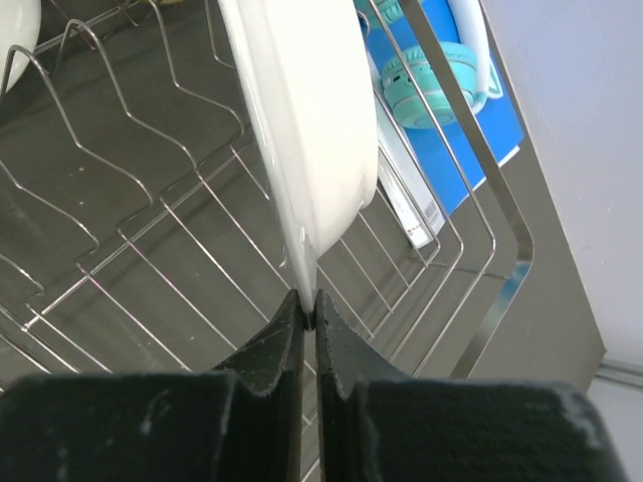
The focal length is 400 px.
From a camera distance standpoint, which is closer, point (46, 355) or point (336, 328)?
point (336, 328)

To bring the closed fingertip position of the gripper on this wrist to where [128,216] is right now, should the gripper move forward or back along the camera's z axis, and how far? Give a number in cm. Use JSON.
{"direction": "forward", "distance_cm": 10.8}

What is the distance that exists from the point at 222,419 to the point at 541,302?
0.613 metres

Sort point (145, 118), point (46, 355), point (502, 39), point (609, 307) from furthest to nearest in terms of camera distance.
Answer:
point (609, 307), point (502, 39), point (145, 118), point (46, 355)

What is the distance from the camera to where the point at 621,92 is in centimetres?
43.7

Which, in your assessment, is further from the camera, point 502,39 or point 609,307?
point 609,307

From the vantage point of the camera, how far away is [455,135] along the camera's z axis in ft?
1.436

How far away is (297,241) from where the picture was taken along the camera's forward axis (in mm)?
122

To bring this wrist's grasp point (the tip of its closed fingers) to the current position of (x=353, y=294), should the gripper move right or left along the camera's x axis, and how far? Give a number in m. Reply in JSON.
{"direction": "right", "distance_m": 0.033}

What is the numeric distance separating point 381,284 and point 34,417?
1.181 feet

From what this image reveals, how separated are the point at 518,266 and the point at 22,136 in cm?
35.9

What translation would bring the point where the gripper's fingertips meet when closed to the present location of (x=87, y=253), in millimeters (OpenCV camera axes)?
(-141, -14, 94)

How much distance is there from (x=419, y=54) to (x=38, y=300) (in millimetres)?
319

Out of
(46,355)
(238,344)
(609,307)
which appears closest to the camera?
(46,355)

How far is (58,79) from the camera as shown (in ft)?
0.772

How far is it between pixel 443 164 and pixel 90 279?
1.141ft

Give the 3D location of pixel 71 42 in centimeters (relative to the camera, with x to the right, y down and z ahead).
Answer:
(-15.4, -12.4, 23.9)

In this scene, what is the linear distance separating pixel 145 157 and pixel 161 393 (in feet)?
0.859

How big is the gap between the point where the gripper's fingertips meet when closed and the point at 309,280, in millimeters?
22

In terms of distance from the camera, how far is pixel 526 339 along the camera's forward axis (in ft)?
1.744

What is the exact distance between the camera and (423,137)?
405 millimetres

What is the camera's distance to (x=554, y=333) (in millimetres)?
574

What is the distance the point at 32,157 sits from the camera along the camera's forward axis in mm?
229

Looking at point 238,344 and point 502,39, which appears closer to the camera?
point 238,344

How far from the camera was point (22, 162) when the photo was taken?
0.226 metres

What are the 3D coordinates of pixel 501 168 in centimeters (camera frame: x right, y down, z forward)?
(22.9, -9.7, 49.7)

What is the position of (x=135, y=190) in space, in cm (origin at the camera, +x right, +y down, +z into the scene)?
(-12.3, -3.6, 25.9)
